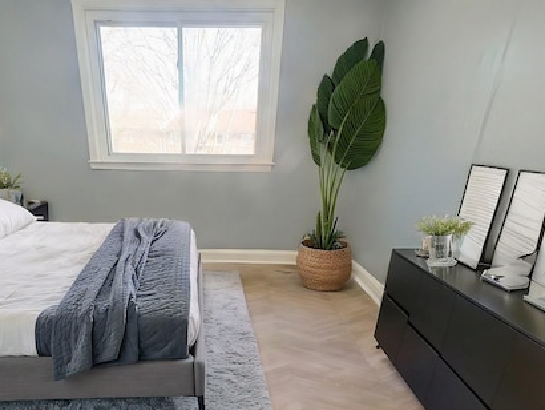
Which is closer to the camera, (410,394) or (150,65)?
(410,394)

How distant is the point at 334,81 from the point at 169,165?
1.58 metres

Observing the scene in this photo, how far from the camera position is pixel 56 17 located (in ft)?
10.4

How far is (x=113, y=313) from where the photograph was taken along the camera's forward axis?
59.8 inches

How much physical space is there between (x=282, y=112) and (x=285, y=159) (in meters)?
0.40

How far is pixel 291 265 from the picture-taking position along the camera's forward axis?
384cm

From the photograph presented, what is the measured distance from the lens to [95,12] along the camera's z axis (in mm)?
3233

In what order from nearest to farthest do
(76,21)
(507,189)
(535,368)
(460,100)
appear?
(535,368), (507,189), (460,100), (76,21)

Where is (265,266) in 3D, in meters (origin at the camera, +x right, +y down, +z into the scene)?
(-0.09, 0.61, 3.77)

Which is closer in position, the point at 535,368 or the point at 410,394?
the point at 535,368

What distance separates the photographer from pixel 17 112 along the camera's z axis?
3.23 meters

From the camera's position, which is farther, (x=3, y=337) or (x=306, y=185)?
(x=306, y=185)

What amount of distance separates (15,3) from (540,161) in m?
3.73

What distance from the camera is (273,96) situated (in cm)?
355

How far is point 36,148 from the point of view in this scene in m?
3.32

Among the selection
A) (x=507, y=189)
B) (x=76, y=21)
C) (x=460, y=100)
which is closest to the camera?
(x=507, y=189)

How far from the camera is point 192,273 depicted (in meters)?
2.06

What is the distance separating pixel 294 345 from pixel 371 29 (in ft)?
8.68

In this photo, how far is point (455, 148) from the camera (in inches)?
97.8

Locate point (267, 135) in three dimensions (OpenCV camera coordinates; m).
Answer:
(-0.07, -0.61, 3.62)

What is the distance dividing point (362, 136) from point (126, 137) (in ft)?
6.71

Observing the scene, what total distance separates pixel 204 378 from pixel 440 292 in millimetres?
1149

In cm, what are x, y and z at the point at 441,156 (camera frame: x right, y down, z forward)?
(100, -28, 260)
